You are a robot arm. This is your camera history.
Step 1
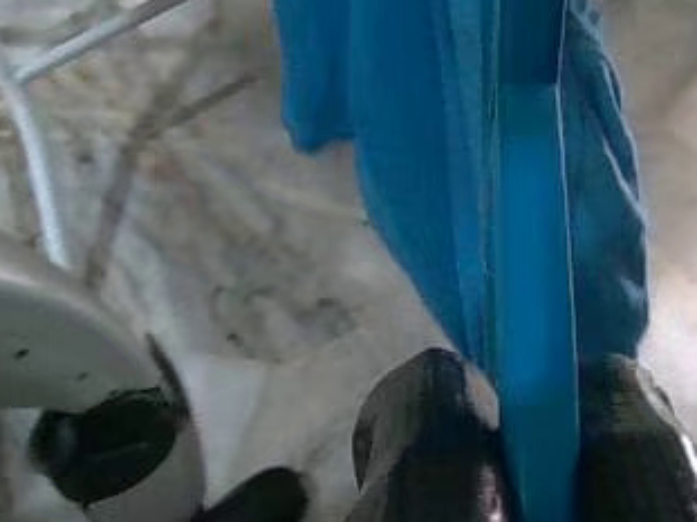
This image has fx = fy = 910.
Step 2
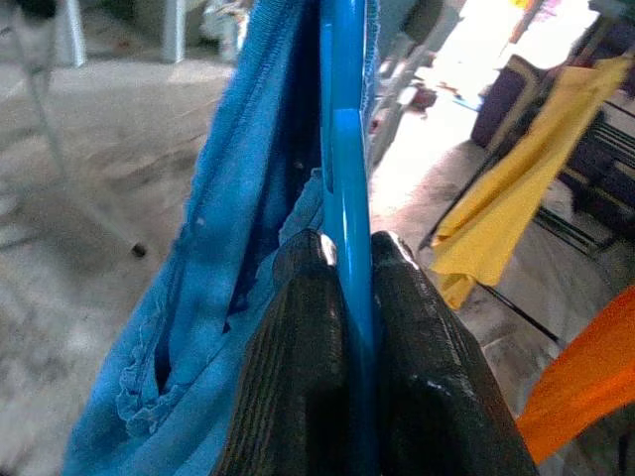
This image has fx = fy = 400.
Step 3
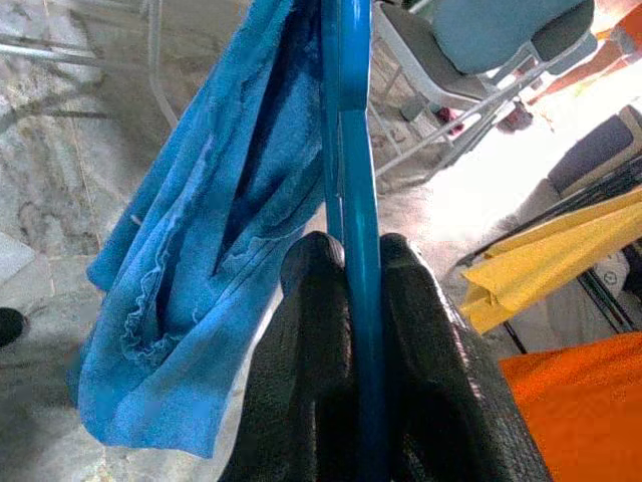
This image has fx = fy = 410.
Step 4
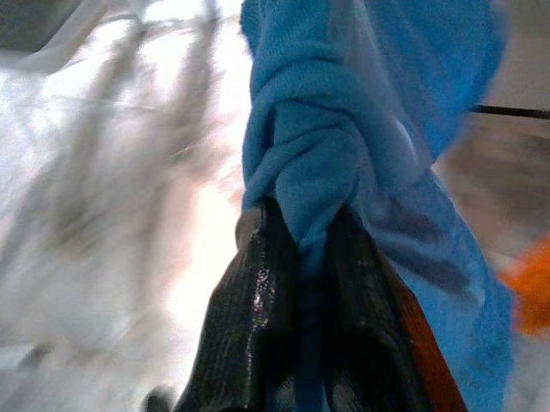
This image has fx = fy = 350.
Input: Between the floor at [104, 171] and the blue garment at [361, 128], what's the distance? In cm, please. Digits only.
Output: 99.1
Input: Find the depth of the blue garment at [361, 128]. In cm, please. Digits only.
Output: 9.2
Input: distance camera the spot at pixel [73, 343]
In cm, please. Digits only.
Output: 79.9
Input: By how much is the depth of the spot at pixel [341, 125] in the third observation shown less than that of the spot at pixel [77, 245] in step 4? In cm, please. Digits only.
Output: 79.4
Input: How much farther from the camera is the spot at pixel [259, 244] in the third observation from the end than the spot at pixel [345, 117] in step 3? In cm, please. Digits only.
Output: 5.5
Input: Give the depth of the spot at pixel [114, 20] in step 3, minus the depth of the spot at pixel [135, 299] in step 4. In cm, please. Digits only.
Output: 30.5
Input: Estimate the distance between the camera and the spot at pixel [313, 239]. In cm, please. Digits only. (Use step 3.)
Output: 8.1
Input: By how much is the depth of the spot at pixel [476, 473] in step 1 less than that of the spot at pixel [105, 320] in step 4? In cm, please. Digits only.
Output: 73.5
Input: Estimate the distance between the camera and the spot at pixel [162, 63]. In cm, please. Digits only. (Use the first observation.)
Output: 115.3
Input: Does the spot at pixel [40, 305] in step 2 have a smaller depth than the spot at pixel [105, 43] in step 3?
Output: Yes.
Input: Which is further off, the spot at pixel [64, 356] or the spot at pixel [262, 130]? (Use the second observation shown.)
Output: spot at pixel [64, 356]
